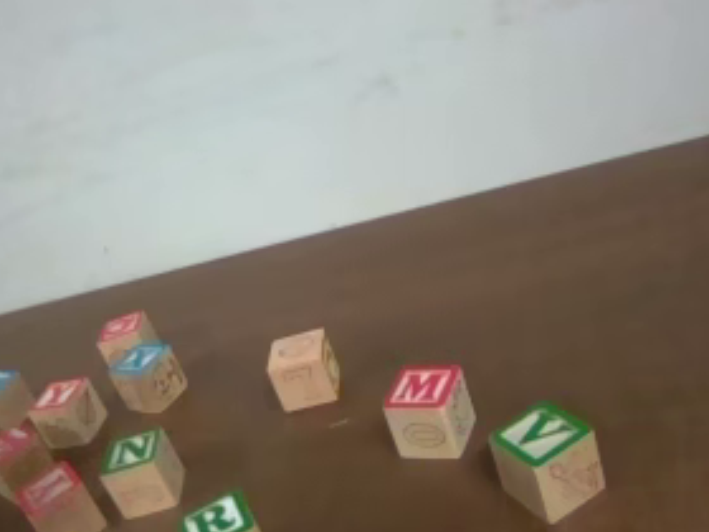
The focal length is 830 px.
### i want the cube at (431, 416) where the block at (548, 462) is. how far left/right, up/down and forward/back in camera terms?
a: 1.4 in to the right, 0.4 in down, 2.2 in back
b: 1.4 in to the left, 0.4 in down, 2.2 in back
a: 1.4 in to the right, 0.4 in down, 2.2 in back

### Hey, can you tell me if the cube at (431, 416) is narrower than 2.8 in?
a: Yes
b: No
a: Yes

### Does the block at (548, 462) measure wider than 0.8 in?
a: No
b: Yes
b: Yes

